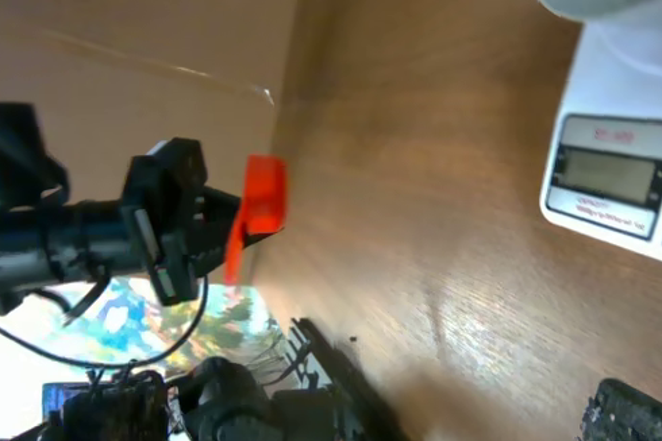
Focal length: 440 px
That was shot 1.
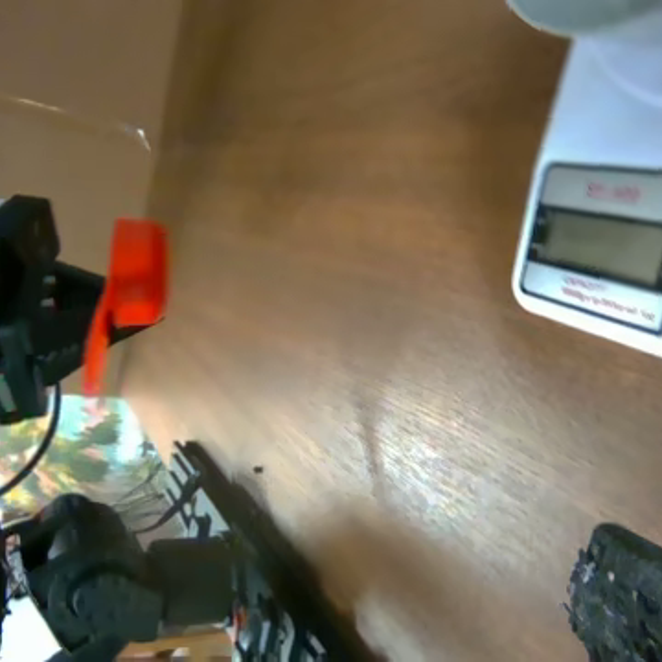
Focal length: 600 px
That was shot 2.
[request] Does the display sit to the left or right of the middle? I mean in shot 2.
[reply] right
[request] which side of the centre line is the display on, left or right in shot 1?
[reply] right
